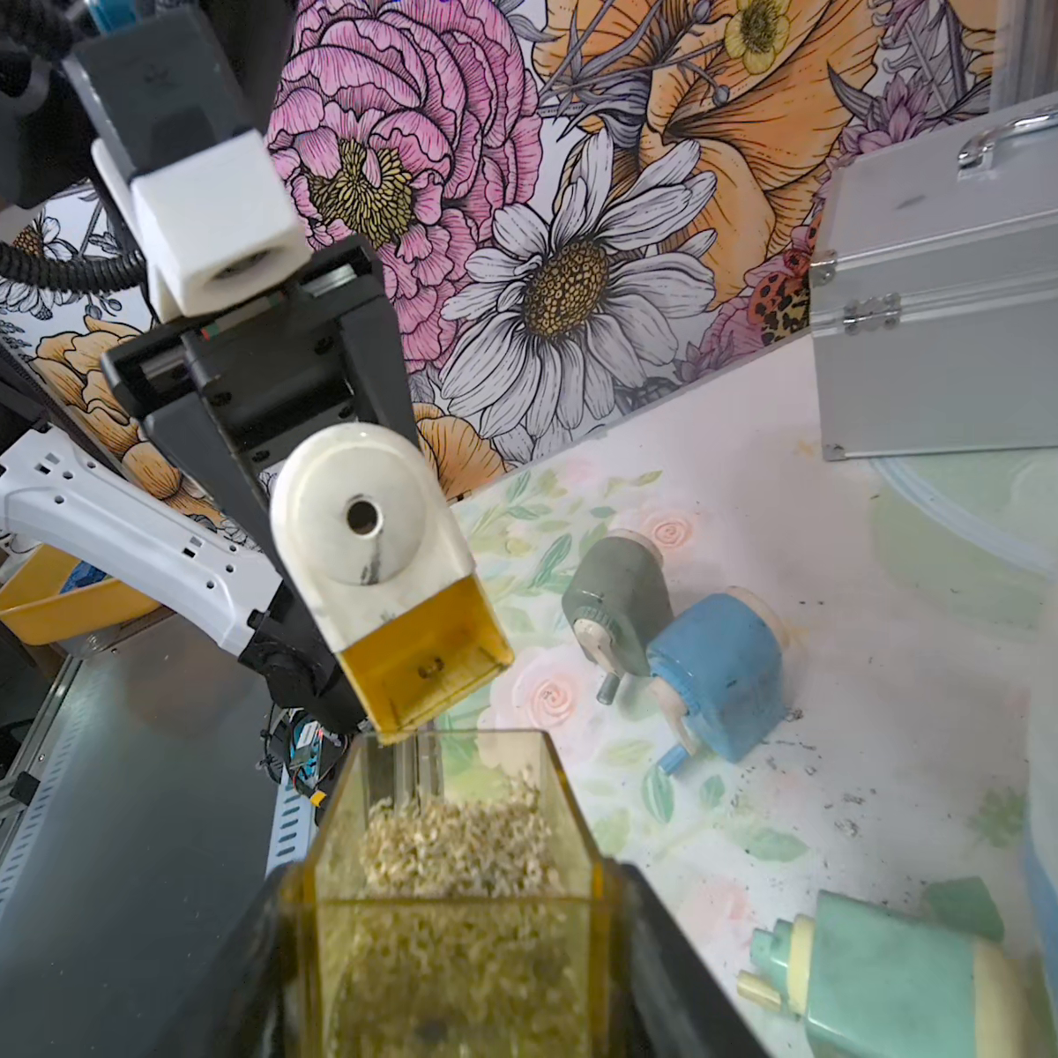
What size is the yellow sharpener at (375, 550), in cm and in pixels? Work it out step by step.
Physical size ≈ 8.4 cm
Edge pixels: (311, 435), (459, 700)
Apparent size = √((459 − 311)² + (700 − 435)²) = 304 px
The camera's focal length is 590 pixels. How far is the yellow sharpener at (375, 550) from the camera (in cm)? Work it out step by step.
Depth = focal length × physical size / apparent size = 590 × 8.4 / 304 = 16.3 cm
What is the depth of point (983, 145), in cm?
38.2
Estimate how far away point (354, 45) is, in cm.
48.3
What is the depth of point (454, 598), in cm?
17.2
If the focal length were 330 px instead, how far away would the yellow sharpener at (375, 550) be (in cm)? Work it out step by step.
Depth = focal length × physical size / apparent size = 330 × 8.4 / 304 = 9.1 cm
